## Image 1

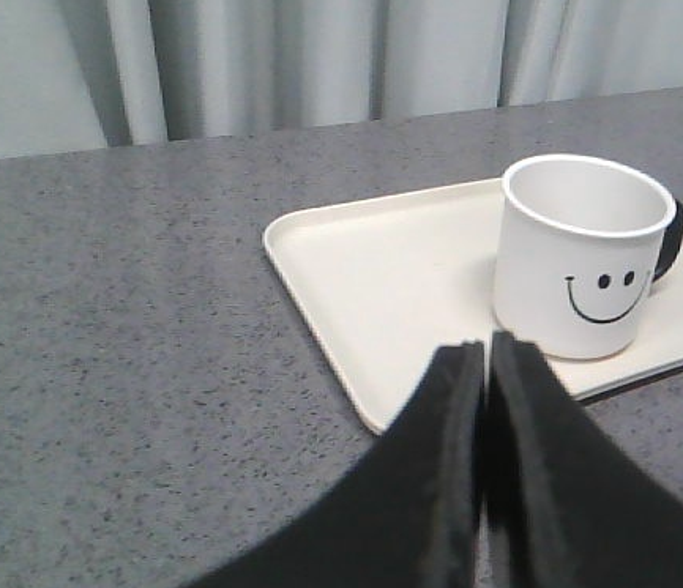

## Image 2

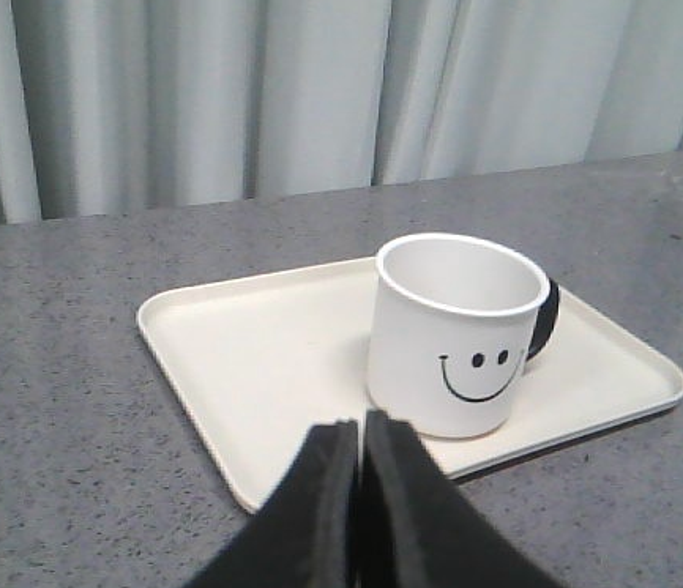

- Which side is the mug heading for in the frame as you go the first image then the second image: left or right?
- Left
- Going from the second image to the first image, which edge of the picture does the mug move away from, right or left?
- Left
